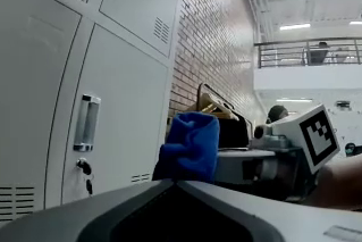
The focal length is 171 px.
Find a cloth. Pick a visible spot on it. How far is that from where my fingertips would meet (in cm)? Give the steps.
Where the fingertips would meet: pixel (185, 177), depth: about 11.0 cm
Cloth: pixel (191, 143), depth: about 15.3 cm
Ahead = object depth - fingertip depth = 15.3 - 11.0 = 4.3 cm
Right of the fingertips: about 0.8 cm
Down from the fingertips: about -1.3 cm
Total distance = sqrt(ahead^2 + right^2 + down^2) = sqrt(4.3^2 + 0.8^2 + (-1.3)^2) = 4.6 cm
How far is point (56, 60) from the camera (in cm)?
25.5
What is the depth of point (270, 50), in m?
4.426
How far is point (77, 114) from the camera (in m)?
0.290
